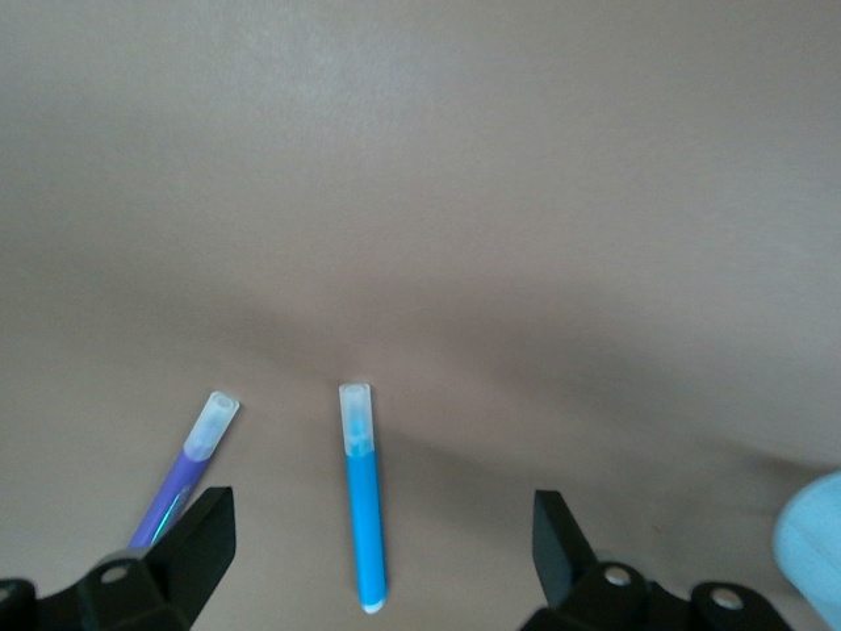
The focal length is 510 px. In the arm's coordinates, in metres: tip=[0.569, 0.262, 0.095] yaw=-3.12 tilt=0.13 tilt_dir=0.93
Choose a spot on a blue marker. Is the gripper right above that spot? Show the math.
Blue marker: pixel (355, 395)
Spot straight below the gripper: (415, 392)
Offset right in the picture ≈ -0.030 m
Offset up in the picture ≈ 0.001 m
Picture right, in the arm's axes = (cos(yaw), sin(yaw)) = (cos(-3.12), sin(-3.12)) = (-1.000, -0.022)
Picture up, in the arm's axes = (-sin(yaw), cos(yaw)) = (0.022, -1.000)
Move = offset right * picture right + offset up * picture up = -0.030 * (-1.000, -0.022) + 0.001 * (0.022, -1.000) = (0.030, 0.000) m
Target = tip + move = (0.569, 0.262) + (0.030, 0.000) = (0.599, 0.262) m
Distance to move = sqrt(0.030^2 + 0.000^2) = 0.030 m
Lined up (within 0.02 m)? 0.030 >= 0.02, so no
